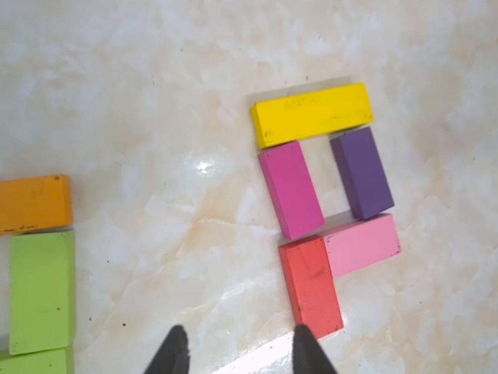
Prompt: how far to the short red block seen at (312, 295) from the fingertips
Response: approximately 5.2 inches

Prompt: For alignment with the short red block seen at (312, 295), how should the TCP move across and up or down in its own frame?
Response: right: 1.9 inches; down: 3.2 inches

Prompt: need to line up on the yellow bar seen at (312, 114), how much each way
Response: right: 2.0 inches; up: 0.8 inches

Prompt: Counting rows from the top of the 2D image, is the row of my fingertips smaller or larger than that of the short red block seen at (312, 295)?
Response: larger

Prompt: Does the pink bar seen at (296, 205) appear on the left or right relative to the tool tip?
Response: right

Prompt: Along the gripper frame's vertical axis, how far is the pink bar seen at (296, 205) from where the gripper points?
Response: down: 1.2 inches

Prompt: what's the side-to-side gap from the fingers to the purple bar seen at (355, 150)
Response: right: 3.3 inches

